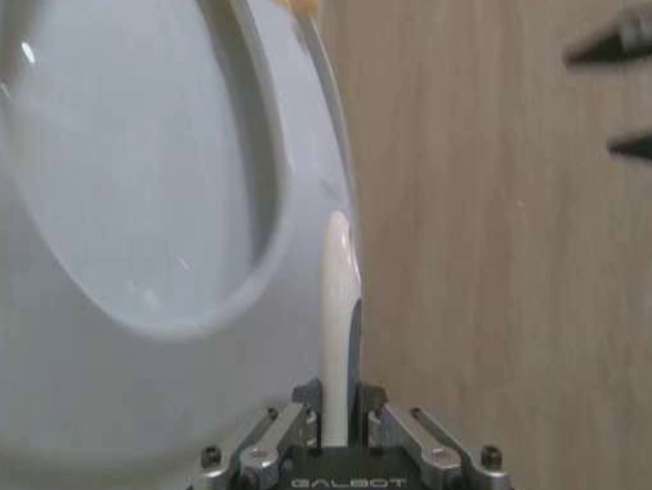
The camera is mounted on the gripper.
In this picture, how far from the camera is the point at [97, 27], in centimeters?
33.5 cm
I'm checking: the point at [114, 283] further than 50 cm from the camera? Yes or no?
no
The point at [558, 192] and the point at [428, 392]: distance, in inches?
11.4 in
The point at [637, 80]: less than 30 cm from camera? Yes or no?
no
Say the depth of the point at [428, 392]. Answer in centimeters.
65.5 cm
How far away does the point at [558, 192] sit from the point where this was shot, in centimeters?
57.9 cm
